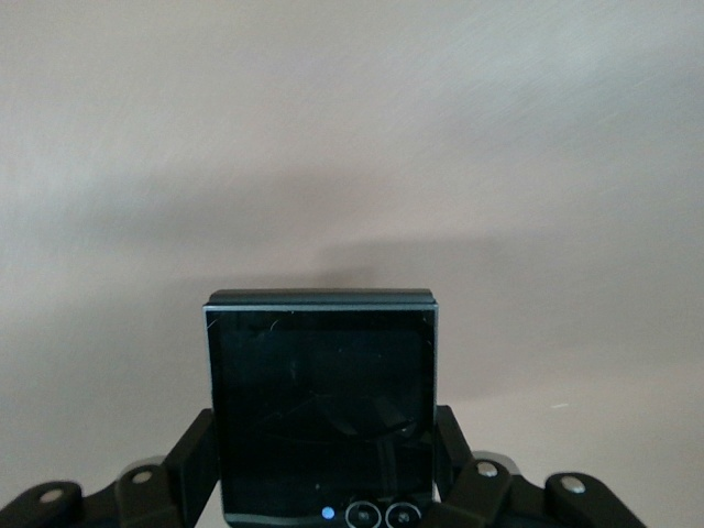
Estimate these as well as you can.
The spot at <299, 351> appears at a camera distance of 13 cm.
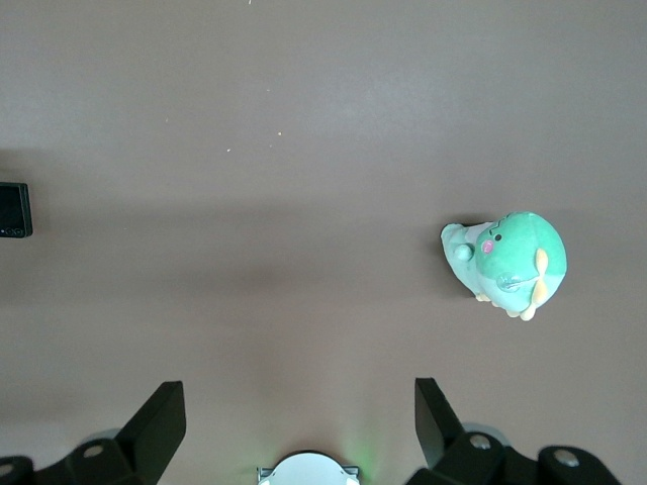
The spot at <497, 33> appears at a camera distance of 55 cm.
